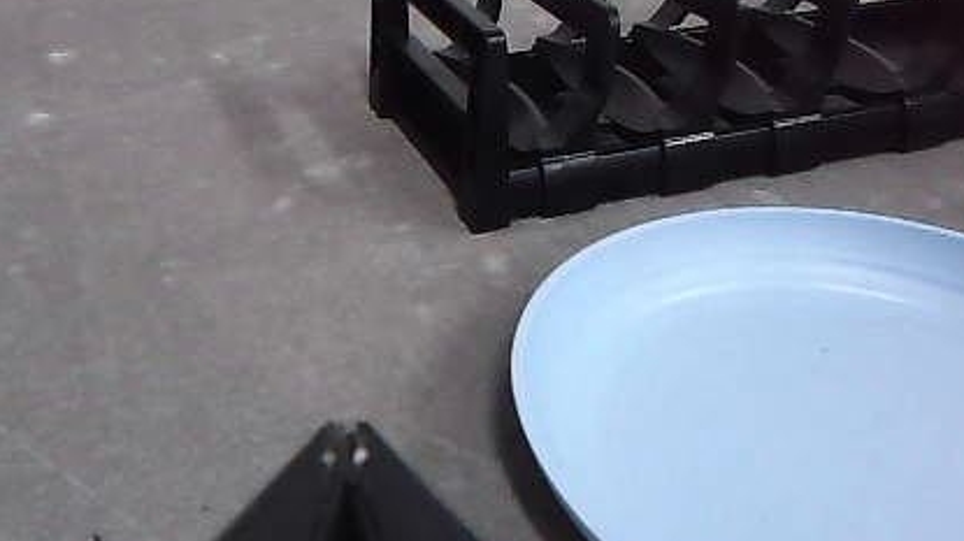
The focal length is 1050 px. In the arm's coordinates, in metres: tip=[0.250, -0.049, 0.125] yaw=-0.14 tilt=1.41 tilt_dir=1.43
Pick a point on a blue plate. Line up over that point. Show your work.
Blue plate: pixel (795, 412)
Spot straight below the gripper: below the picture
Offset right in the picture ≈ 0.131 m
Offset up in the picture ≈ 0.141 m
Picture right, in the arm's axes = (cos(yaw), sin(yaw)) = (cos(-0.14), sin(-0.14)) = (0.990, -0.140)
Picture up, in the arm's axes = (-sin(yaw), cos(yaw)) = (0.140, 0.990)
Move = offset right · picture right + offset up · picture up = 0.131 · (0.990, -0.140) + 0.141 · (0.140, 0.990) = (0.149, 0.121) m
New position = tip + move = (0.250, -0.049) + (0.149, 0.121) = (0.399, 0.072) m
Length of the move = √(0.149² + 0.121²) = 0.192 m
Lined up before the move (within 0.02 m)? 0.192 ≥ 0.02, so no
